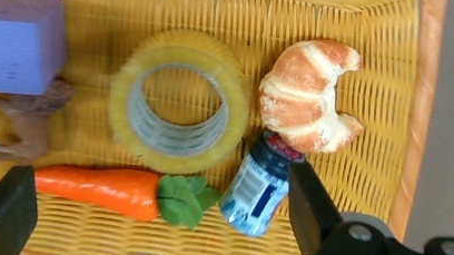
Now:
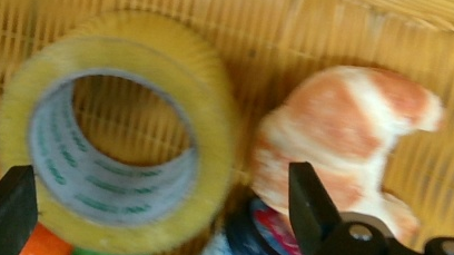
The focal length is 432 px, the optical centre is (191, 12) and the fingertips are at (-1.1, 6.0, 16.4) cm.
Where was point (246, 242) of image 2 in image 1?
[263, 154]
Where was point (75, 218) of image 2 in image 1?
[160, 155]
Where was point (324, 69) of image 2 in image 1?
[291, 45]
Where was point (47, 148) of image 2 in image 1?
[137, 118]
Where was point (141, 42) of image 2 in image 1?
[184, 46]
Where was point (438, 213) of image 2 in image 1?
[372, 118]
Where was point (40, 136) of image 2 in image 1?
[133, 111]
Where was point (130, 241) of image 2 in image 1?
[195, 162]
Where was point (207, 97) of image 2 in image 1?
[227, 71]
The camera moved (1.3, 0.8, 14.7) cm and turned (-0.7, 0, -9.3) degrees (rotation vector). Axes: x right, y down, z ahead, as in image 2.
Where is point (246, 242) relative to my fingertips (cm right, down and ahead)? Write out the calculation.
Match in image 1: (263, 154)
Lens distortion: small
With the camera's turn undone = (263, 154) rotated by (0.7, 0, 9.3) degrees = (239, 158)
Shift in y = 158 - 242 = -84 px
Pixels from centre = 158 - 12 = 146 px
Depth = (focal length × move down - pixels from centre × move ahead) / shift = (432 × 0.8 - 146 × 14.7) / (-84) = (345.6 - 2146.2) / (-84) = -1800.6 / (-84) = 21.4 cm
Right of the camera = (x - centre x) × depth / focal length = (246 - 191) × 21.4 / 432 = 2.7 cm
Down from the camera = (y - centre y) × depth / focal length = (242 - 12) × 21.4 / 432 = 11.4 cm
Offset = (right, down, depth) - fingertips = (2.7, 11.4, 21.4) - (-1.1, 6.0, 16.4) = (3.8, 5.4, 5.0) cm
If I closed now, would that point be between the fingertips? no
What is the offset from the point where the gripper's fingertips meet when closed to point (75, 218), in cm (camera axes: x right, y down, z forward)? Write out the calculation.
Match in image 1: (160, 155)
Lens distortion: small
With the camera's turn undone = (160, 155) rotated by (0.7, 0, 9.3) degrees = (138, 142)
Shift in y = 142 - 218 = -76 px
Pixels from centre = 142 - 12 = 130 px
Depth = (focal length × move down - pixels from centre × move ahead) / shift = (432 × 0.8 - 130 × 14.7) / (-76) = (345.6 - 1911) / (-76) = -1565.4 / (-76) = 20.6 cm
Right of the camera ≈ -5.6 cm
Down from the camera ≈ 9.9 cm
Offset = (right, down, depth) - fingertips = (-5.6, 9.9, 20.6) - (-1.1, 6.0, 16.4) = (-4.5, 3.9, 4.2) cm
If I closed now, would that point be between the fingertips? no
